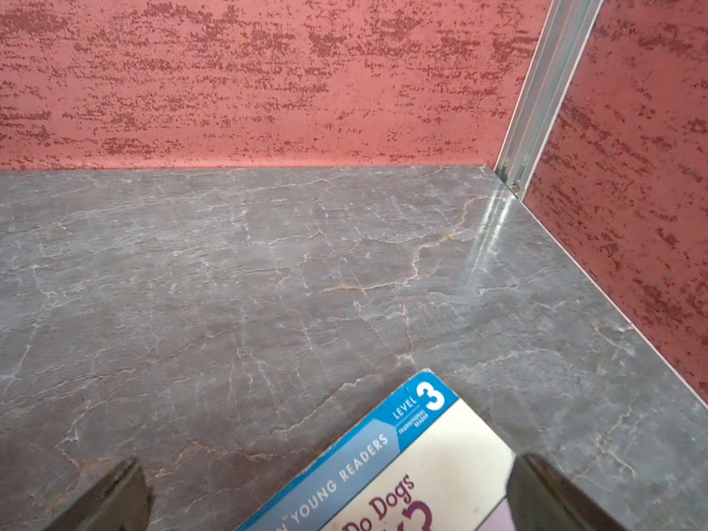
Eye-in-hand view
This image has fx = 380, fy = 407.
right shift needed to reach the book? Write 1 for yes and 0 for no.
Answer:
1
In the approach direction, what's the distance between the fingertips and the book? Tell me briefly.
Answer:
Around 3.8 centimetres forward.
